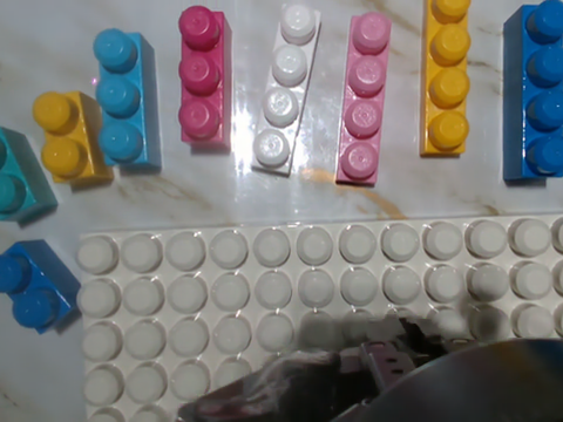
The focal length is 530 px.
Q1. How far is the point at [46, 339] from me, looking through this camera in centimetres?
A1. About 43 cm

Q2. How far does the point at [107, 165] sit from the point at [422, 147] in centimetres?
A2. About 25 cm

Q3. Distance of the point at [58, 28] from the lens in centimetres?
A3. About 44 cm

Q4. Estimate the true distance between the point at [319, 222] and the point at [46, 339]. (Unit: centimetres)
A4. About 23 cm

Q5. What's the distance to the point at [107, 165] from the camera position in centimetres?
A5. About 42 cm

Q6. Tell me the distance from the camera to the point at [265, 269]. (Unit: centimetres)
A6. About 40 cm

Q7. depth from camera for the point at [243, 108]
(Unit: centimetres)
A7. About 43 cm

